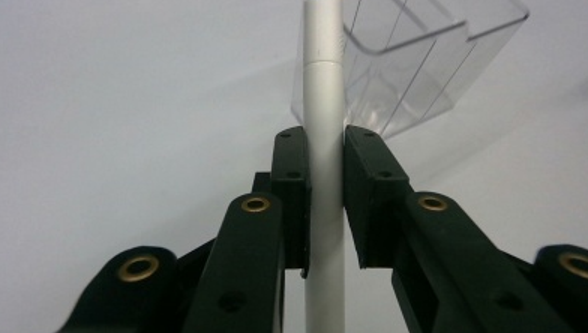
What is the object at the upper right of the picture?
It is a transparent container that appears to be made of plastic.
Give me the direct distance from point (96, 75) to point (587, 99). Use m.
0.420
Checking: how far is point (141, 158) from point (582, 260)? Use m.
0.234
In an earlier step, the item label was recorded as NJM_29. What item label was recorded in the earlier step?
NJM_29
Distance between the white pen at (324, 125) and point (399, 246) please
Use m.
0.041
How far from the camera would you say the white pen at (324, 125) is? Use m.
0.098
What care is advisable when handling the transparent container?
It should be gripped gently, as clear rigid plastic may scratch or crack.
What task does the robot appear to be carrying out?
It appears to be grasping a slender white object, possibly to place it in the clear container.
